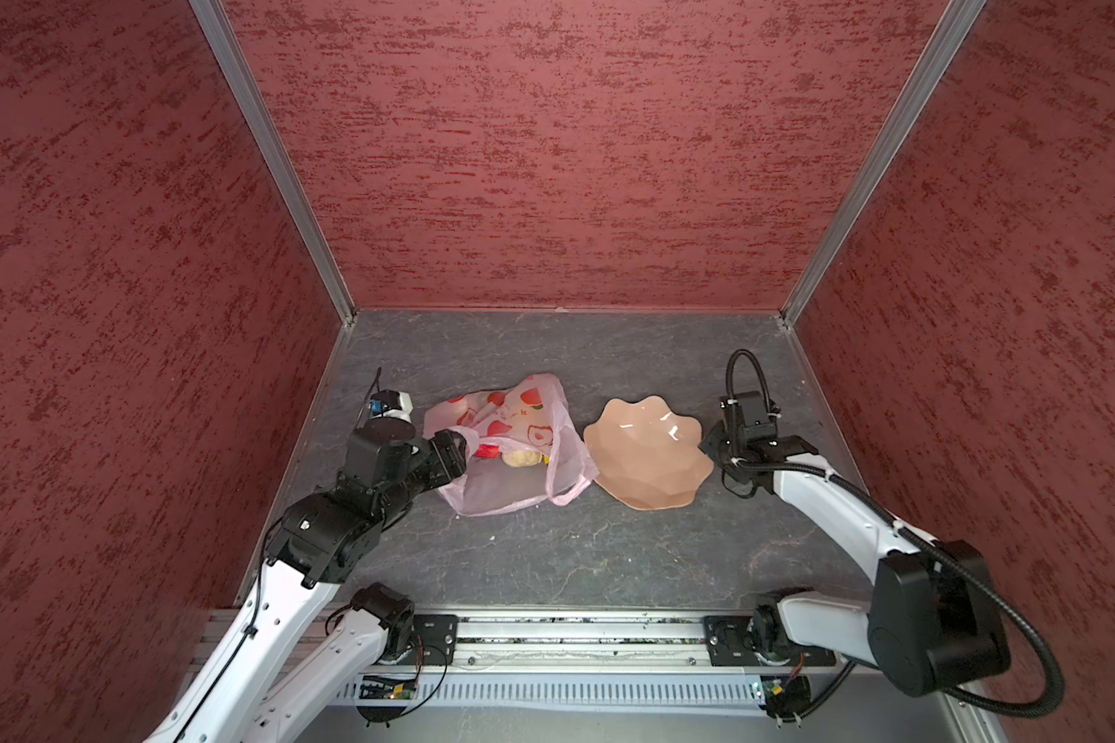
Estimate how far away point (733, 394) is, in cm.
70.5
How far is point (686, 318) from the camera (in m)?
1.231
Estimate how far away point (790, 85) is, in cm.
83.7
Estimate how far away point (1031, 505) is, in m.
0.649
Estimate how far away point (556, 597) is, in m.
0.802
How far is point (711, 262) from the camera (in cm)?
115.2
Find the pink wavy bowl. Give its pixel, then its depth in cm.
(646, 454), 97.3 cm
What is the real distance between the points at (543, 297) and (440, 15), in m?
0.654
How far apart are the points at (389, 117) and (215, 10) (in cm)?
28.5
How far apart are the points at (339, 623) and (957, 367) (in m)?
1.026
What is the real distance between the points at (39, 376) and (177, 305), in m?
0.213
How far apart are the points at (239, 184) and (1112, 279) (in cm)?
129.6
